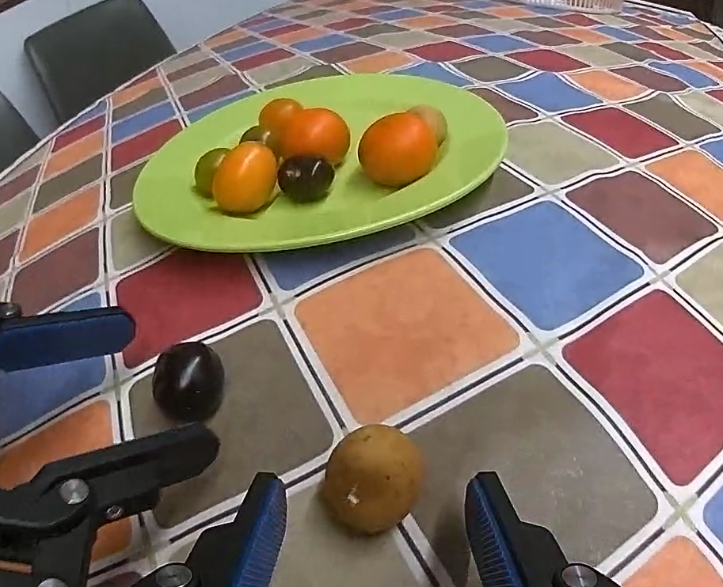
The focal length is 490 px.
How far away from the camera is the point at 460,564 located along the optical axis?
0.11 m

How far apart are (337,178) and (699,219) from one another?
19.7cm

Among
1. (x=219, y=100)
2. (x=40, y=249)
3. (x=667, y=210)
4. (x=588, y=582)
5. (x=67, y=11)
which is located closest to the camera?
(x=588, y=582)

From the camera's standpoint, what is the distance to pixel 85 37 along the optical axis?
34.49 inches

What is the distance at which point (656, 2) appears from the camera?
1.65m

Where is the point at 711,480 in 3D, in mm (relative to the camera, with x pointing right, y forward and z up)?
(111, 117, -56)

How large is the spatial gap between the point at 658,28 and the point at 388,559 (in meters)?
0.81

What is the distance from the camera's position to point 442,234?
21.9cm

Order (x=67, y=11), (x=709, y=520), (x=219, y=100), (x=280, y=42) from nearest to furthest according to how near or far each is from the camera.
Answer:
(x=709, y=520) → (x=219, y=100) → (x=280, y=42) → (x=67, y=11)

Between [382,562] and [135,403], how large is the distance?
0.11 meters

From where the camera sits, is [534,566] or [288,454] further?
[288,454]

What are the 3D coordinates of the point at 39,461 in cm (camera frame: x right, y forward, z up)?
(-12.9, 15.4, -6.2)

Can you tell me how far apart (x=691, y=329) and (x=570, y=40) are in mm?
457

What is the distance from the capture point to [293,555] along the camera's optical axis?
0.400ft

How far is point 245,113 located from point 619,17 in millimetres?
657

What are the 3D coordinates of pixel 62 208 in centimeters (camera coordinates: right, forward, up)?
(-22.2, 31.3, 7.0)

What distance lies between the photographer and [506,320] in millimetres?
177

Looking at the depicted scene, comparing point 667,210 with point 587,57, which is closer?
point 667,210

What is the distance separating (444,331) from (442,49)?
0.39 metres

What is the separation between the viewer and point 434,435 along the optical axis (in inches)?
5.71

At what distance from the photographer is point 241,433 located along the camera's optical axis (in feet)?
0.51

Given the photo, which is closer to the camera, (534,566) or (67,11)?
(534,566)

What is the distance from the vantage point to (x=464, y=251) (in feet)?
0.68
